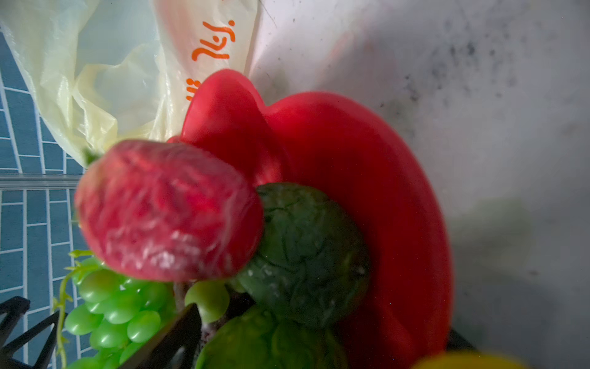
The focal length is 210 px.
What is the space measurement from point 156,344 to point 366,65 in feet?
0.46

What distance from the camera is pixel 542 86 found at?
69mm

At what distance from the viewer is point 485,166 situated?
0.258ft

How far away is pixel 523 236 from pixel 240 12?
20.8 centimetres

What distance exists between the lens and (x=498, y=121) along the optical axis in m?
0.08

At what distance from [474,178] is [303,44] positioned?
0.384 ft

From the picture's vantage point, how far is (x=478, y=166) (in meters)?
0.08

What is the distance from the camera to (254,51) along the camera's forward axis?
0.16 meters

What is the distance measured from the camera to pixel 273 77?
0.486ft

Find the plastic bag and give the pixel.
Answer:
(121, 83)

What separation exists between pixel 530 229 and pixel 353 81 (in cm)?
9.4

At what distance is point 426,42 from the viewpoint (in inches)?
3.53

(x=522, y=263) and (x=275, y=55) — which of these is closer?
(x=522, y=263)

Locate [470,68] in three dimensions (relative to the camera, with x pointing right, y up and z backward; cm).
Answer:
(6.6, 4.6, -8.1)

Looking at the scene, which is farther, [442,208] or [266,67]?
[266,67]

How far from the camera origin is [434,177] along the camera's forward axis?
90 mm

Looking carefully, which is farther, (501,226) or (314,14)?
(314,14)

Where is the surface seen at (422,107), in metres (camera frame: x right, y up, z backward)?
(0.054, 0.035, -0.092)
